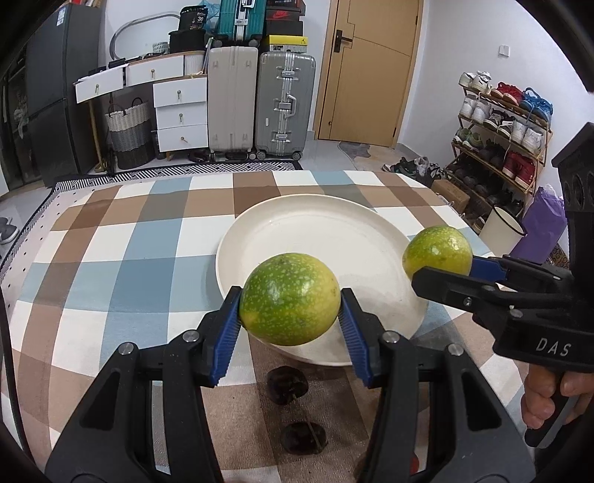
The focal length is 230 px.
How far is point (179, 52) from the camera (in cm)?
110.4
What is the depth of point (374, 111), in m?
2.338
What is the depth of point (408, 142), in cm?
254.7
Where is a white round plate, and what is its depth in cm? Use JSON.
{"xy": [315, 230], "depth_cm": 31.6}
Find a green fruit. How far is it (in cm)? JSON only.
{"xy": [289, 298], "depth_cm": 9.4}
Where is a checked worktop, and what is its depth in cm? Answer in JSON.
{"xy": [111, 260], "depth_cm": 23.7}
